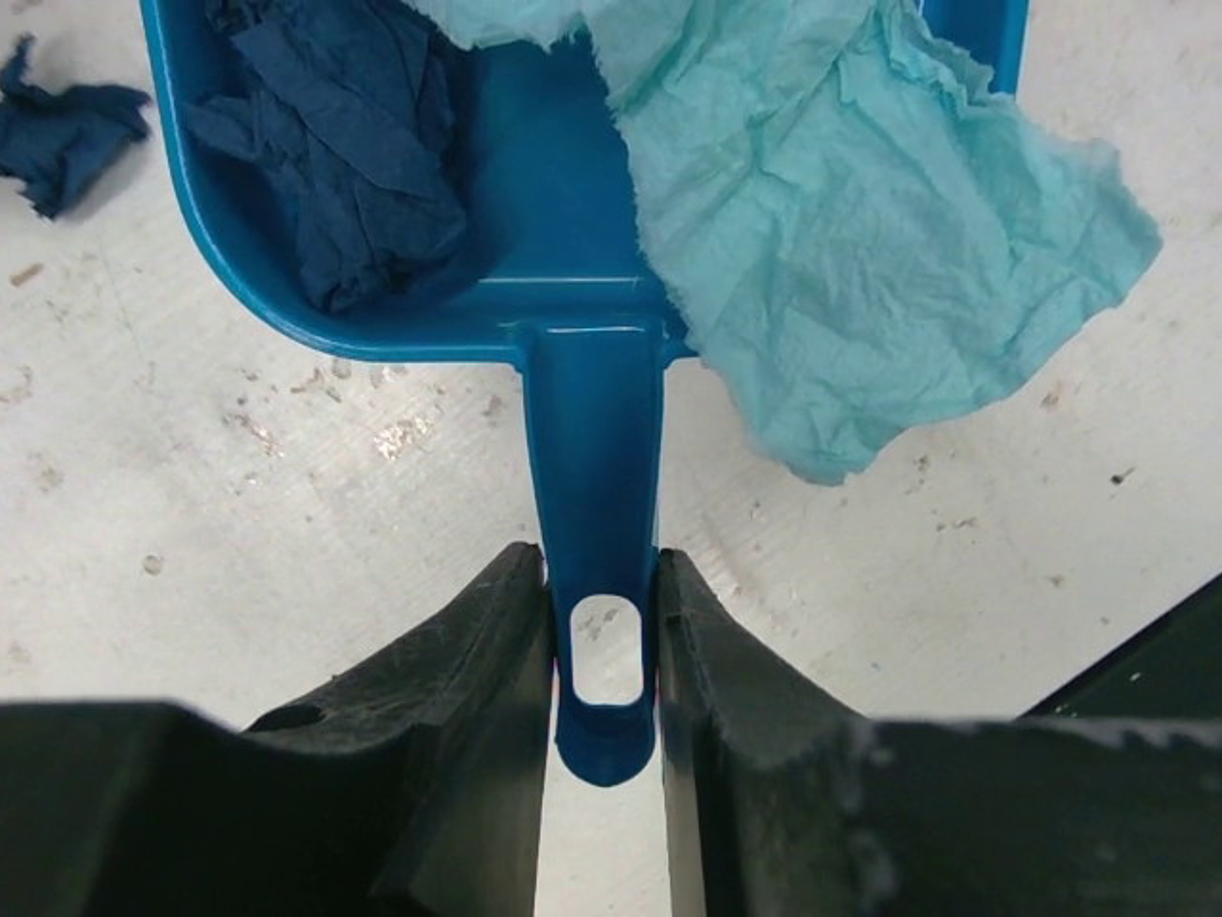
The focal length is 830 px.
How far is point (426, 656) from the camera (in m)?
0.092
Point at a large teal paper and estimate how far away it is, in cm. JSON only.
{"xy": [888, 239], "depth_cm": 10.3}
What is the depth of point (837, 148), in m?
0.104
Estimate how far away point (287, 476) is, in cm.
29.7
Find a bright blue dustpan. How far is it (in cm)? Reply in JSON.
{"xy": [547, 304], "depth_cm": 12.7}
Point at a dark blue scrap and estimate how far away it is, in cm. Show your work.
Pixel: (58, 132)
Edge pixels: (27, 197), (82, 86)
Span in the image = √((82 - 27)² + (197 - 86)²) = 124 px
Real span ≈ 4.1 cm
Depth = focal length · real span / span in the image = 830 · 4.1 / 124 = 27.4 cm
